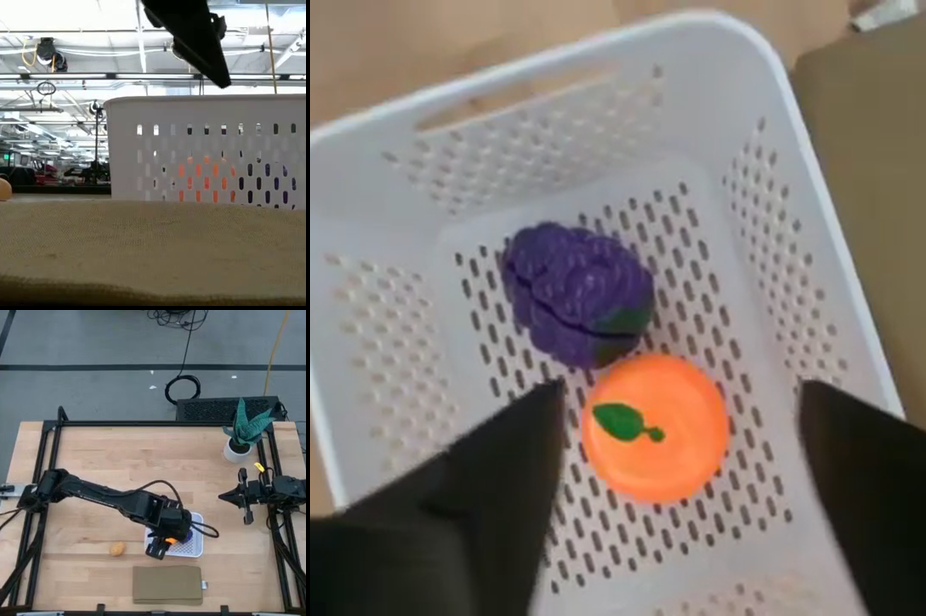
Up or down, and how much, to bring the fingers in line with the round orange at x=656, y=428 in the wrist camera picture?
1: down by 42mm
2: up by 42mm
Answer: 1
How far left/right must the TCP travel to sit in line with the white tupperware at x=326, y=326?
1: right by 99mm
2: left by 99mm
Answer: 2
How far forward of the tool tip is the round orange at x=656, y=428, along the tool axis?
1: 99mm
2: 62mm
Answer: 2
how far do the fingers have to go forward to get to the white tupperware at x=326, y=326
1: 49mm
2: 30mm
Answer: 1
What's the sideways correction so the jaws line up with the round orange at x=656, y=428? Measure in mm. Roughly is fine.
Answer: Left by 4mm.
